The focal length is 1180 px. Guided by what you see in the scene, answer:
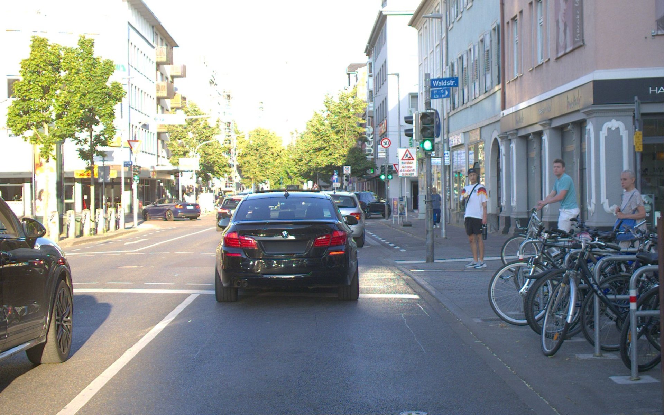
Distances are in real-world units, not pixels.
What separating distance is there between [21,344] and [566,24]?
77.7ft

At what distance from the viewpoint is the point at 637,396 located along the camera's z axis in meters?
8.48

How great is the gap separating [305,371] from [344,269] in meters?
4.65

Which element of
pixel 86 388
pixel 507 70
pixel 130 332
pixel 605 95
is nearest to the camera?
pixel 86 388

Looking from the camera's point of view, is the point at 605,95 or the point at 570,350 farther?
the point at 605,95

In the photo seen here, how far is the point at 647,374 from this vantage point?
8.93 metres

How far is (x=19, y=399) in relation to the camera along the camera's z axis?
858cm

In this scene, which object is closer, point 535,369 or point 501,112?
point 535,369

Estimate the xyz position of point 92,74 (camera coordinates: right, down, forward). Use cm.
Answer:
(-873, -473, 4368)

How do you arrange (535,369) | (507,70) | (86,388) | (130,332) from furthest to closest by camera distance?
1. (507,70)
2. (130,332)
3. (535,369)
4. (86,388)

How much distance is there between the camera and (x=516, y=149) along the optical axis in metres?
37.8

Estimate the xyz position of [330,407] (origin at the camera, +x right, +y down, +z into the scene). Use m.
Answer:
(0.00, 1.42, 8.28)

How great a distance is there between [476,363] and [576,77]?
20063mm

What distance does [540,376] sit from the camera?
9.45m

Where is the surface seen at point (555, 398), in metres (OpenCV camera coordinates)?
(1.62, 1.39, 8.52)

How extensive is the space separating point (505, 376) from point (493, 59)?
1382 inches

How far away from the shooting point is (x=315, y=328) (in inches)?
510

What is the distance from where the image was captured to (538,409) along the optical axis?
26.9 ft

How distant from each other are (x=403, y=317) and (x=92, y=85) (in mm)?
31585

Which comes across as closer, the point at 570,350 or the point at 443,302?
the point at 570,350

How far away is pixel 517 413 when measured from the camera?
797 cm

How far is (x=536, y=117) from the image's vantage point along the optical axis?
111ft

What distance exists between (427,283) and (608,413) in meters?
10.7
